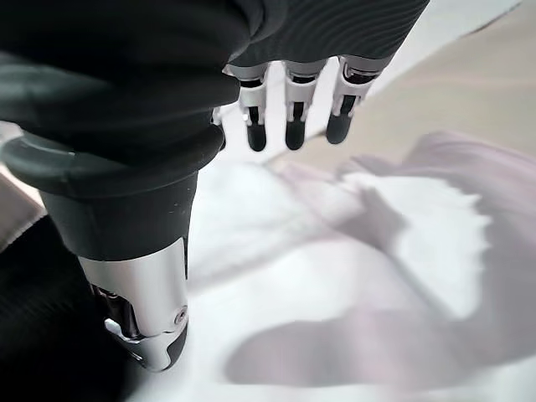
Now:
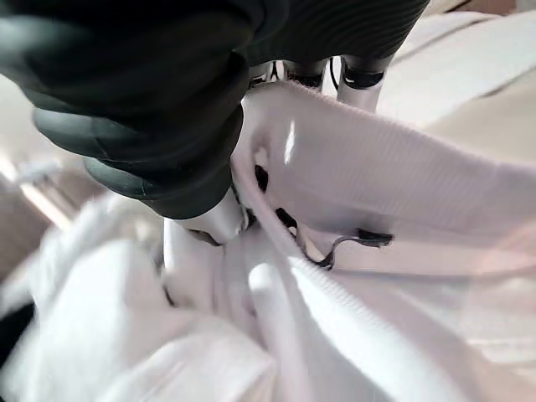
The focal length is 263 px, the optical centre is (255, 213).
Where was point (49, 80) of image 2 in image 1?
on the gripper
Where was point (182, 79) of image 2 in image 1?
on the gripper
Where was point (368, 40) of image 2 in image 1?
on the gripper
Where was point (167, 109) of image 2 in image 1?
on the gripper
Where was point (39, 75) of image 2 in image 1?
on the gripper
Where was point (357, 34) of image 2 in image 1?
on the gripper
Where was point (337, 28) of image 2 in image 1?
on the gripper
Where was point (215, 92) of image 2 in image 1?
on the gripper
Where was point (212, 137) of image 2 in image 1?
on the gripper
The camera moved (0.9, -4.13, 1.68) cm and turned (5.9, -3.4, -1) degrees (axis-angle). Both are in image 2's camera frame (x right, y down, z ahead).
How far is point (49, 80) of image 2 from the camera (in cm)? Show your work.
Same point in image 1: it moves with the camera, so can't triangulate
Estimated depth ≈ 4.6 cm
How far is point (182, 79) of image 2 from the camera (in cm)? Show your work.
Same point in image 1: it moves with the camera, so can't triangulate
Estimated depth ≈ 5.4 cm
